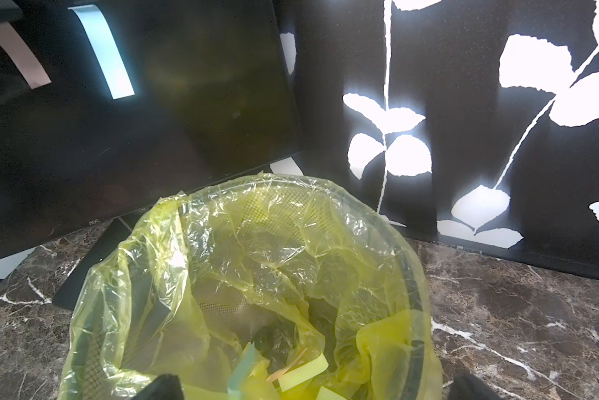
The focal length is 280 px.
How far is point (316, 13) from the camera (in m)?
0.349
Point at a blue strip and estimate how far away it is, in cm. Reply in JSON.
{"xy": [97, 29], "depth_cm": 24.3}
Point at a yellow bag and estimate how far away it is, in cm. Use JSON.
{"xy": [264, 262], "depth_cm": 32.9}
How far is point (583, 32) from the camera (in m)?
0.276
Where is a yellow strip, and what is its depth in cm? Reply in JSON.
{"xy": [314, 367], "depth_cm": 36.7}
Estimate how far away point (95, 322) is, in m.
0.194
